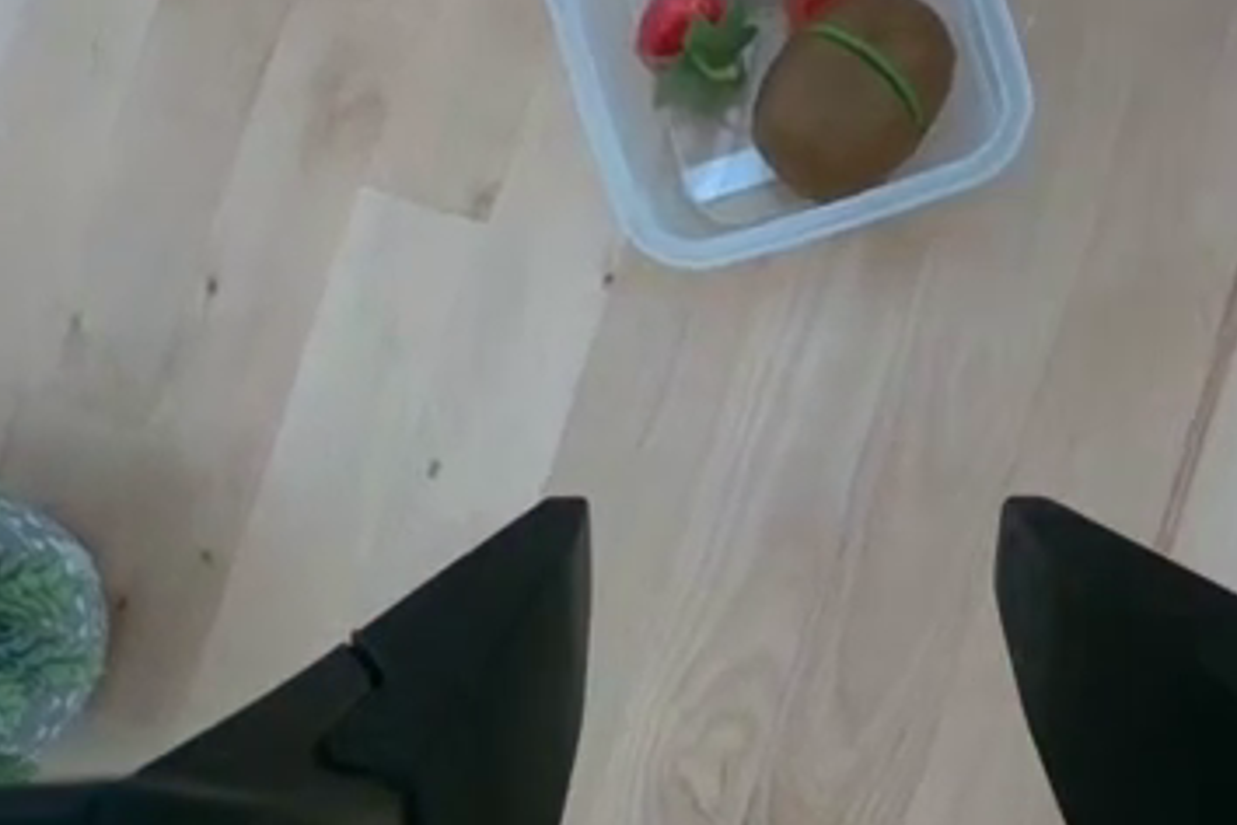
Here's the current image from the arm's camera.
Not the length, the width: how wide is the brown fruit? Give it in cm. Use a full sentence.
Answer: The width of the brown fruit is 6.5 centimeters.
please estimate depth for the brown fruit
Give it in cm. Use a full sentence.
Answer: The camera is separated from the brown fruit by 32.0 centimeters.
